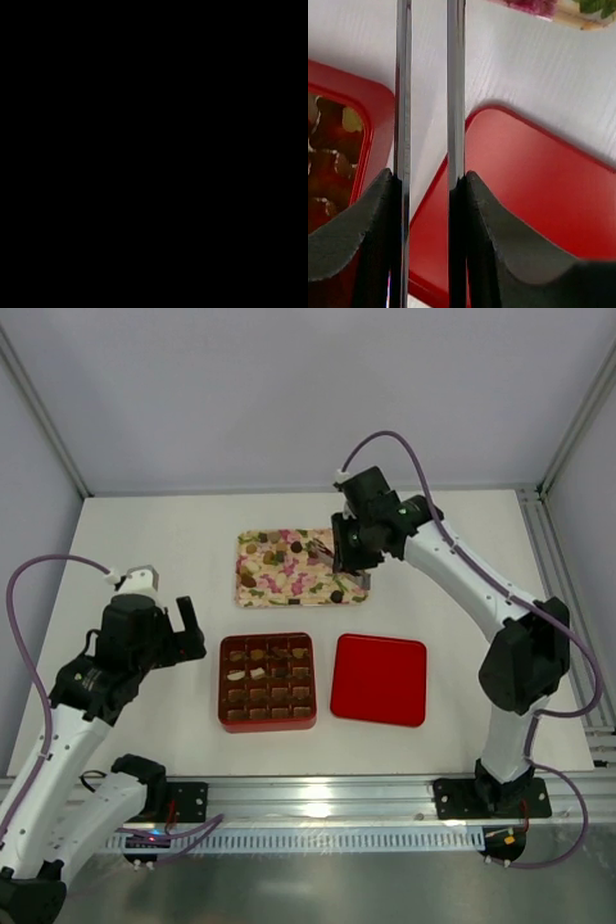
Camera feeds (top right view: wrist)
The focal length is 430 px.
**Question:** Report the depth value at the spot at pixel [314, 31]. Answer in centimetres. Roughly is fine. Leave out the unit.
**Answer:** 33

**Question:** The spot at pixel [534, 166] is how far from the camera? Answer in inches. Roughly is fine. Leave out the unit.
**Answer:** 13

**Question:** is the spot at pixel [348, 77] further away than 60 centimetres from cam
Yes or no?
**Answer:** no

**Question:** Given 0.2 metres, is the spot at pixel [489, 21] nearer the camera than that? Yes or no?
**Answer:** no

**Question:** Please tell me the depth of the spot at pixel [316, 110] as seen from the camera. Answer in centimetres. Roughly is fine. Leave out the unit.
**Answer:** 32

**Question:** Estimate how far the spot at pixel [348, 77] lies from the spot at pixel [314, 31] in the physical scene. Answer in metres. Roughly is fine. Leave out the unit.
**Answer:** 0.05

